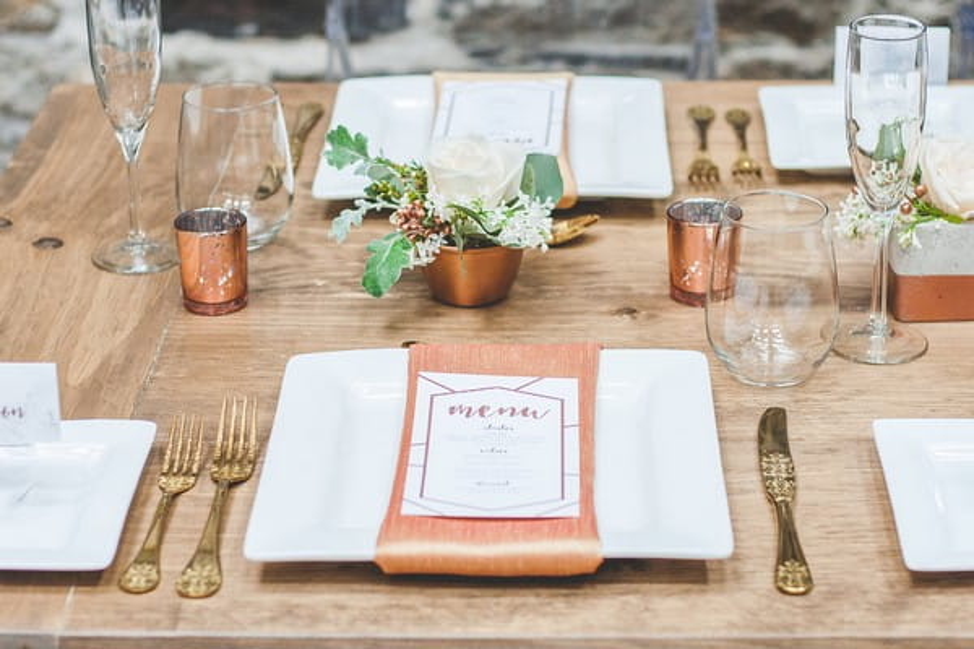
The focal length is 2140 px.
Estimate, in the real 3D scene, the distance from the white square plate seen at (366, 446) to the coral napkin seen at (486, 531).
[A] 0.70 m [B] 0.24 m [C] 0.14 m [D] 0.41 m

[C] 0.14 m

Estimate the real-world distance between the spot at pixel (322, 276) and the flower arrangement seen at (445, 202).
[A] 0.17 m [B] 0.26 m

[A] 0.17 m

Under 0.71 m from the camera, the spot at pixel (322, 276)?
[A] No [B] Yes

[A] No

i need the depth for the wine glass seen at (883, 161)
[A] 2.19 m [B] 1.39 m

[B] 1.39 m

Which is the more faraway one, the flower arrangement seen at (445, 202) or the coral napkin seen at (486, 531)?
[A] the flower arrangement [B] the coral napkin

[A] the flower arrangement

Give the depth of the spot at pixel (72, 103) relative to the camera.
[A] 0.94 m [B] 1.93 m

[B] 1.93 m

Depth of the white square plate seen at (366, 446) from the viewer?
[A] 2.51 m [B] 1.34 m [C] 0.71 m

[B] 1.34 m

What's the 3D distance the spot at pixel (715, 502) to the wine glass seen at (883, 161)?
[A] 0.50 m [B] 0.16 m [C] 0.89 m [D] 0.28 m

[D] 0.28 m

